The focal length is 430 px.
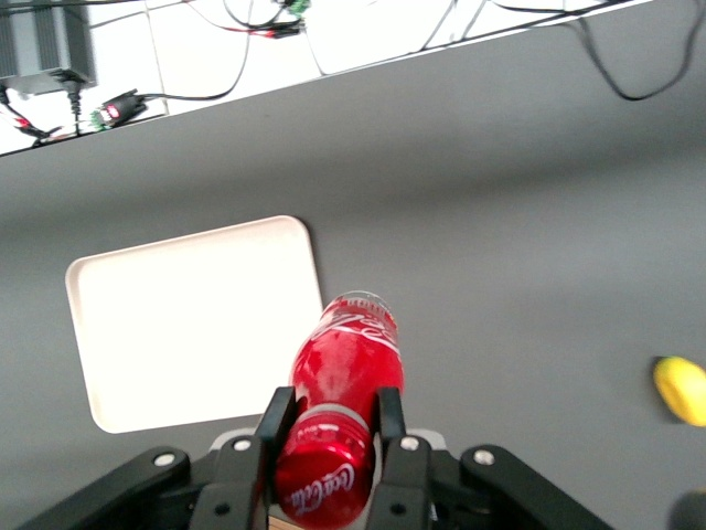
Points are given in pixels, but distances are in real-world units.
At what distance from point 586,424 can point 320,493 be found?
554mm

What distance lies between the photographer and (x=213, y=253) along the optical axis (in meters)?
0.598

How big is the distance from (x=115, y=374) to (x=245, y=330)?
0.700 ft

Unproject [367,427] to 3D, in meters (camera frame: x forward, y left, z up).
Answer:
(0.126, -0.003, -0.048)

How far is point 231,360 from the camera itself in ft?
1.962

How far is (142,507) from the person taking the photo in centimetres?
9.4

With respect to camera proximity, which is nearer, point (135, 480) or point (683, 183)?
point (135, 480)

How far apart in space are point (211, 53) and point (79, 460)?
64.5cm

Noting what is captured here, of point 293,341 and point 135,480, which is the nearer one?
point 135,480

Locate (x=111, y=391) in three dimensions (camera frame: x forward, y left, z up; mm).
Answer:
(622, 363, -186)

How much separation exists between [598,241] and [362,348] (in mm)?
488

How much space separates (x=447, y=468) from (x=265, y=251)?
51.3 centimetres

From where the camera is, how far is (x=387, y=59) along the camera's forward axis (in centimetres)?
58.1

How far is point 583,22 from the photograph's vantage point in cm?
53.4

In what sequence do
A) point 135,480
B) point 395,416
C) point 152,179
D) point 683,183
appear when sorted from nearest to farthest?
1. point 135,480
2. point 395,416
3. point 683,183
4. point 152,179

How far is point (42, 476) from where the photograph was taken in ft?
2.094

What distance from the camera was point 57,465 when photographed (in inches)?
25.01

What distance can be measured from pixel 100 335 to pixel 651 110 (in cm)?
80.8

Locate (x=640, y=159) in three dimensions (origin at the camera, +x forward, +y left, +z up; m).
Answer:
(0.530, -0.355, 0.134)

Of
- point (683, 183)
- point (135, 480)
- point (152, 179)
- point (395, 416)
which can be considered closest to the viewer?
point (135, 480)

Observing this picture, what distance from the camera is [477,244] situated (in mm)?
556

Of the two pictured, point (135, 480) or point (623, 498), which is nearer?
point (135, 480)

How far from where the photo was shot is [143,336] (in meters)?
0.613
